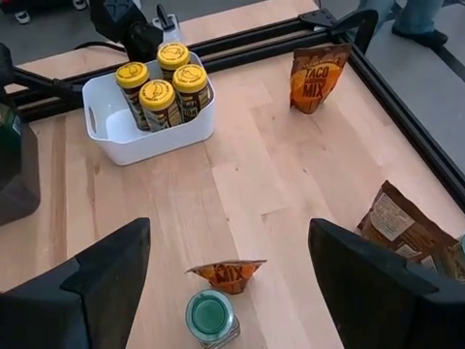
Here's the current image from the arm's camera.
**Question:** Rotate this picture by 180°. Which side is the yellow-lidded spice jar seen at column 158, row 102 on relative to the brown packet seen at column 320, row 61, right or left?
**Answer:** Right

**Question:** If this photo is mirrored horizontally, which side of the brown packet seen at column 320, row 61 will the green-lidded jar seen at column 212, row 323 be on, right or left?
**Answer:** Right

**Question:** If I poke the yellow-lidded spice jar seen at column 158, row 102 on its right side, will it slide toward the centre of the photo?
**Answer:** No

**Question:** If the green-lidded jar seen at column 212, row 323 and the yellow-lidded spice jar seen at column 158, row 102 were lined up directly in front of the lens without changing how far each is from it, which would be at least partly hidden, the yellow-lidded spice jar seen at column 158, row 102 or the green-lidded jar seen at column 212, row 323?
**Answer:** The yellow-lidded spice jar

